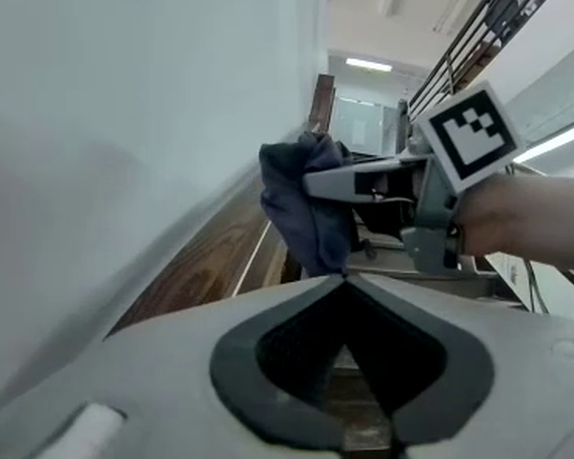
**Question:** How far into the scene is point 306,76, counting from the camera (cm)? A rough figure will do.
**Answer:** 105

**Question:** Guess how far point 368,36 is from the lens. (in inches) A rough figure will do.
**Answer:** 126

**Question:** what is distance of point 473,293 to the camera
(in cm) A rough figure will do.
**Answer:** 111

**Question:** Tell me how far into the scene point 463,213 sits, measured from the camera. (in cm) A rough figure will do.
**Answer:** 16

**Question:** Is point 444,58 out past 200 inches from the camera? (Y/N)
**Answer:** N

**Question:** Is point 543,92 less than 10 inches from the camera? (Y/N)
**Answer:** N

